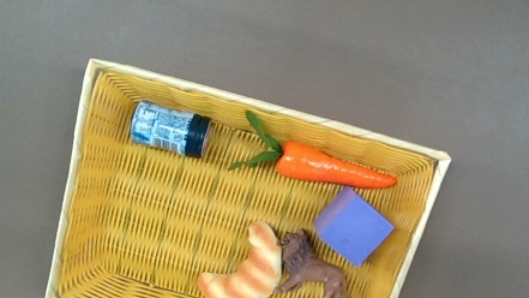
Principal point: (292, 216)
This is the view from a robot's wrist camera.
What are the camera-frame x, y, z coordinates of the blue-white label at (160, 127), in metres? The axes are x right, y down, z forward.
(-0.140, -0.094, 0.491)
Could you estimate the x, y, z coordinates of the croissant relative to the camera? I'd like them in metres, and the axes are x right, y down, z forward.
(-0.065, 0.087, 0.551)
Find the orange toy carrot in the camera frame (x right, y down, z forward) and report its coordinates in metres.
(0.011, -0.061, 0.516)
